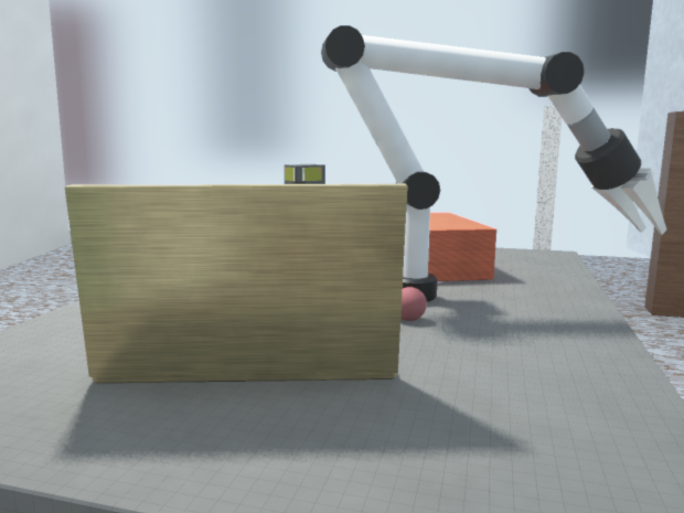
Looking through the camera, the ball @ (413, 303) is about 783 millimetres away.
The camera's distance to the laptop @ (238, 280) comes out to 562 millimetres.
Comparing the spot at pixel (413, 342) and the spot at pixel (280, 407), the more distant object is the spot at pixel (413, 342).
